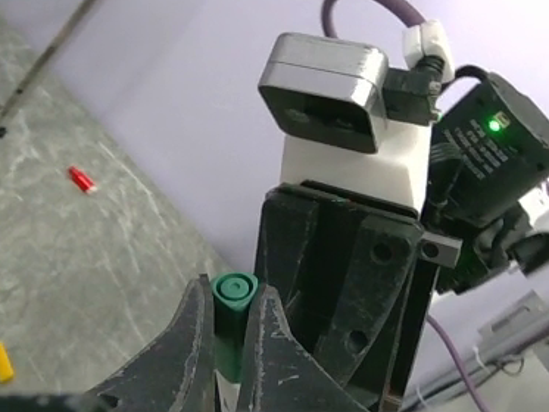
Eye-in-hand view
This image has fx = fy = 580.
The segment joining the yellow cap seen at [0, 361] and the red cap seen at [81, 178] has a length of 296 mm.
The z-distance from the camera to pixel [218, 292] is 132 mm.
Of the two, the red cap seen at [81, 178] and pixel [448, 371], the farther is pixel [448, 371].
